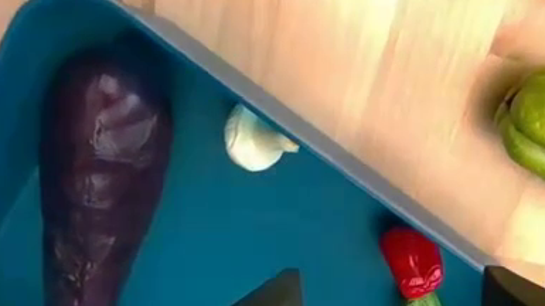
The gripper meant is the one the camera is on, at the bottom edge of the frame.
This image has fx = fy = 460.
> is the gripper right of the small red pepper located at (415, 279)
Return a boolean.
false
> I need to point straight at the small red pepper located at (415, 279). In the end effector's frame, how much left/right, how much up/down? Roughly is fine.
right: 0.02 m / down: 0.05 m
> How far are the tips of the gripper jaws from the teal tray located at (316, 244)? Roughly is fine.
0.14 m
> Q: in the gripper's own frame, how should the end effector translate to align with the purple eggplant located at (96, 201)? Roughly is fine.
left: 0.10 m / up: 0.00 m
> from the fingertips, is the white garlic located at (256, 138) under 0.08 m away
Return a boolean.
false
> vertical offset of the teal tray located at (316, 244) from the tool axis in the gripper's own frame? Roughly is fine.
down: 0.04 m
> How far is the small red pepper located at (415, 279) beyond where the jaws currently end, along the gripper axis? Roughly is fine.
0.11 m
